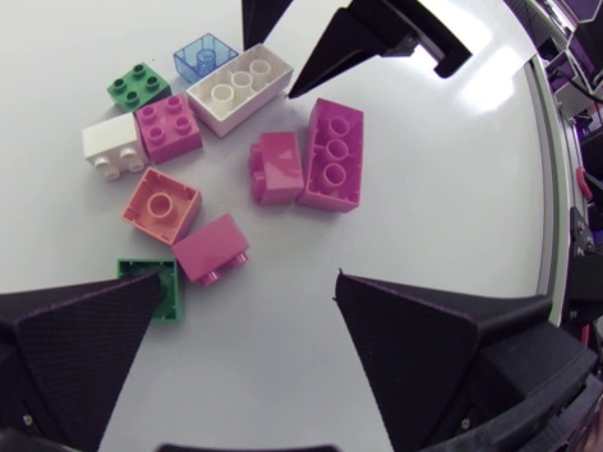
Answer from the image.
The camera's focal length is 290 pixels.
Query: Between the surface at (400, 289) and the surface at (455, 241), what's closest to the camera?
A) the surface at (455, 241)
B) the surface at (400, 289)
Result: B
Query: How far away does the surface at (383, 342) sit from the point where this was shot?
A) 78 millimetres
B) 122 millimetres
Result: A
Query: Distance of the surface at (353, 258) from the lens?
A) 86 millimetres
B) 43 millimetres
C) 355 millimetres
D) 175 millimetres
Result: D
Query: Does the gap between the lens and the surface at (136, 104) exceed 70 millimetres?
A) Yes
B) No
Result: A
